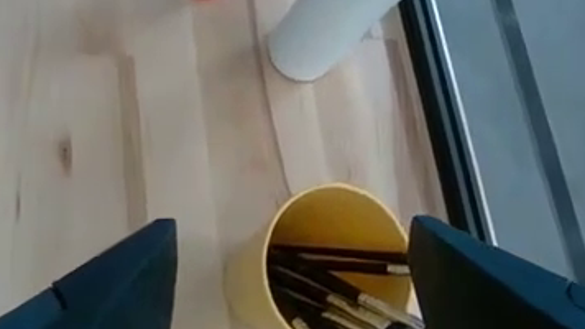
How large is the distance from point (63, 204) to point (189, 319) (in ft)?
0.34

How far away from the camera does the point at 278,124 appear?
0.39 m

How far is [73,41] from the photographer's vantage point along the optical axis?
0.34m

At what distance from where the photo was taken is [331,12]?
327 mm

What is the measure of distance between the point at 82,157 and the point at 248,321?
0.477 ft

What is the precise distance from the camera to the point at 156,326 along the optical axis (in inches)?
3.53

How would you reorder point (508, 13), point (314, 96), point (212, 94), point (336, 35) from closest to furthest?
point (336, 35) < point (212, 94) < point (314, 96) < point (508, 13)

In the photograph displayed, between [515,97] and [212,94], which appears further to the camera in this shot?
[515,97]

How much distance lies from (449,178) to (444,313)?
34.2 centimetres

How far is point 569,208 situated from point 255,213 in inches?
61.03

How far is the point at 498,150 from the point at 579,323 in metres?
1.65

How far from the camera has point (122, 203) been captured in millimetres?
328

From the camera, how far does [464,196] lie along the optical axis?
411mm

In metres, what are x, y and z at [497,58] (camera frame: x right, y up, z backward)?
(0.638, 0.334, -1.715)

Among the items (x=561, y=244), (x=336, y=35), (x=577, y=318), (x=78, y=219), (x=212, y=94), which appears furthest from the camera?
(x=561, y=244)

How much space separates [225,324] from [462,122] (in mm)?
240

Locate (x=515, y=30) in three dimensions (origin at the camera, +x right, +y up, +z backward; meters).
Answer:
(0.722, 0.439, -1.783)

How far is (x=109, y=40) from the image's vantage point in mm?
353

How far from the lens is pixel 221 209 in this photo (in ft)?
1.15

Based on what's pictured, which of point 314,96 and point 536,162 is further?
point 536,162

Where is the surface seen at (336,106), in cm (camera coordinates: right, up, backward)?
(3.2, 4.5, -41.0)

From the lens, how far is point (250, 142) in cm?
37.4
